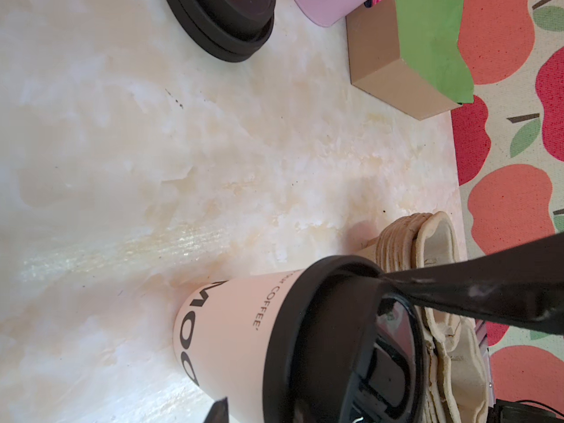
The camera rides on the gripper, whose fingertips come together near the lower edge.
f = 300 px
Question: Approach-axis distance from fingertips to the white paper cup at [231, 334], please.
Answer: 0.038 m.

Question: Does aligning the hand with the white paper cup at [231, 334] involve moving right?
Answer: No.

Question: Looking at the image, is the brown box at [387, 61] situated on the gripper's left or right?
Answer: Right.

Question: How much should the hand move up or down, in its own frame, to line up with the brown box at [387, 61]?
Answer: 0.107 m up.

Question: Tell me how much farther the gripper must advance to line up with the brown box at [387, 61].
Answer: 0.297 m.

